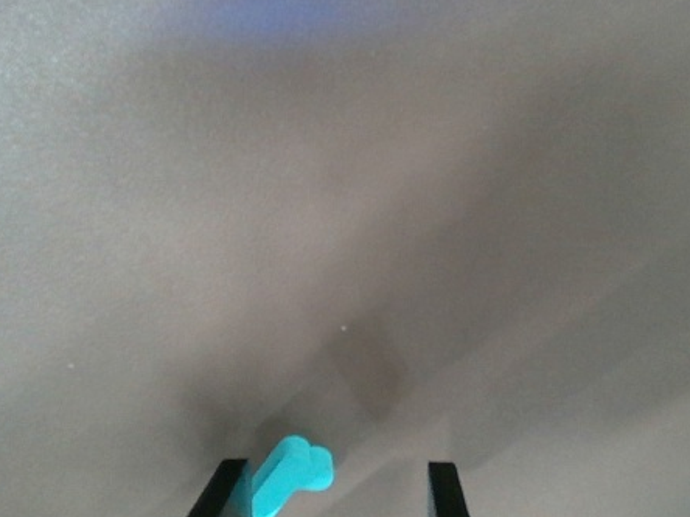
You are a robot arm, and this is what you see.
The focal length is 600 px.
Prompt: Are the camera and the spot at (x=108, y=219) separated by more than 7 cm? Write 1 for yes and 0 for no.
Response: 1

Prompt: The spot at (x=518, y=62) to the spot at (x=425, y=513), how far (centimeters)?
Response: 13 cm

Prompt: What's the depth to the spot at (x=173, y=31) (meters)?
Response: 0.13 m

